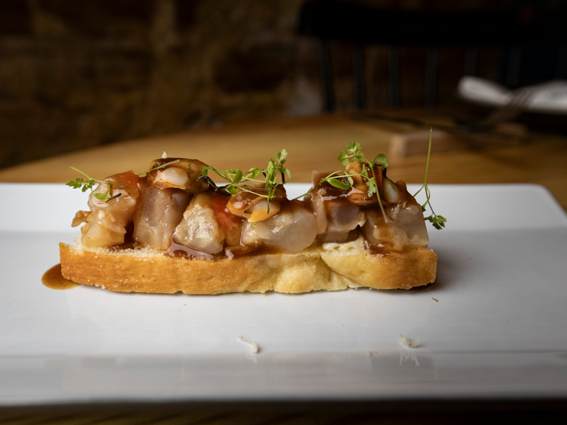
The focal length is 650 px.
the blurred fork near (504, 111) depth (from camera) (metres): 0.457
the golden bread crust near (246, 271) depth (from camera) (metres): 0.251
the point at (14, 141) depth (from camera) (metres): 0.639
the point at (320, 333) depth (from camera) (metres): 0.225
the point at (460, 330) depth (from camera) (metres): 0.226
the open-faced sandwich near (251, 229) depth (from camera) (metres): 0.250
